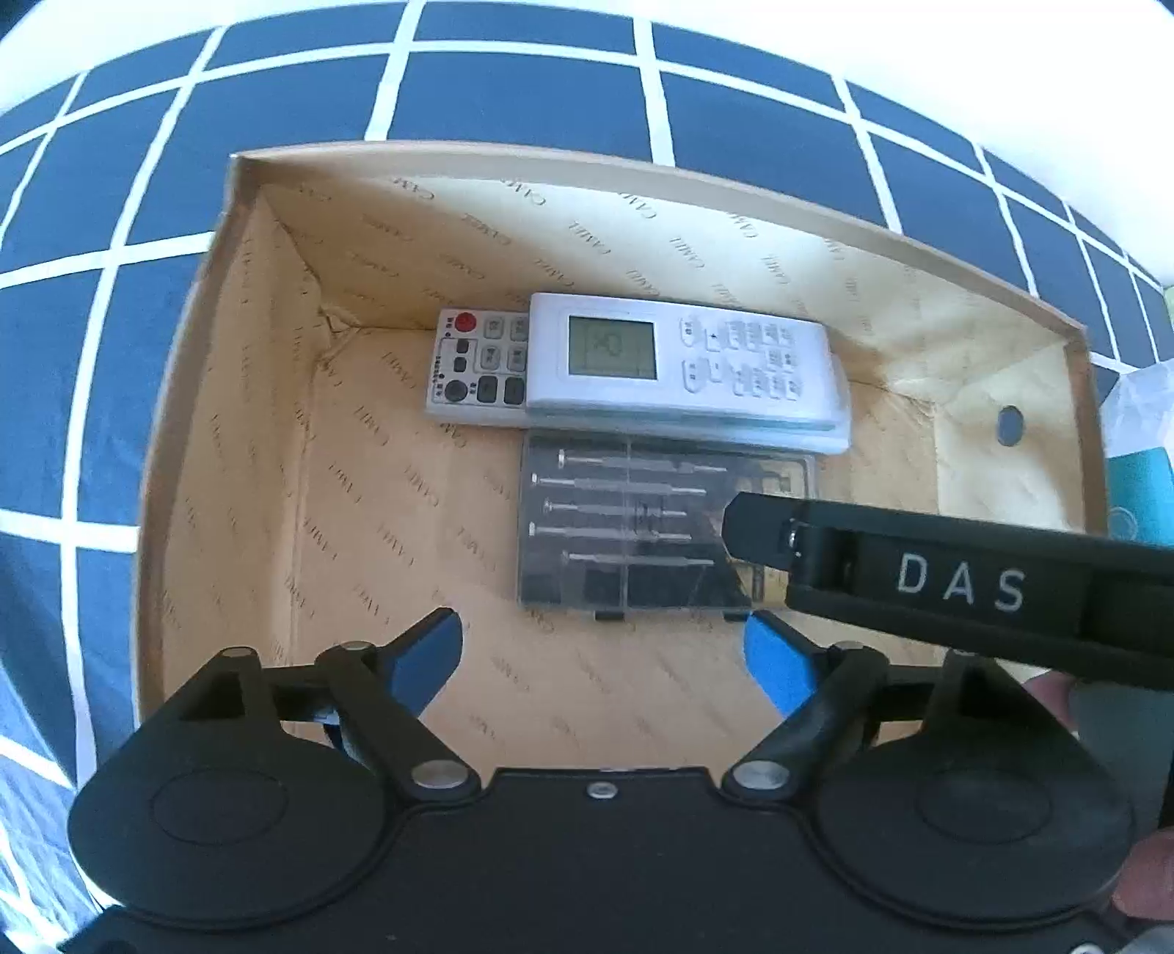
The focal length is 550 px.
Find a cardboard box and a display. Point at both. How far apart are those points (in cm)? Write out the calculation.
Cardboard box: at (312, 514), depth ≈ 20.1 cm
Display: at (601, 346), depth ≈ 18.7 cm
Difference across the image ≈ 13.3 cm
Depth difference = 20.1 - 18.7 = 1.4 cm
Distance = sqrt(difference across the image^2 + depth difference^2) = sqrt(13.3^2 + 1.4^2) = 13.4 cm
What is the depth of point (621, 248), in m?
0.166
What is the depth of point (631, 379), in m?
0.187
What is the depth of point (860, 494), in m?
0.247
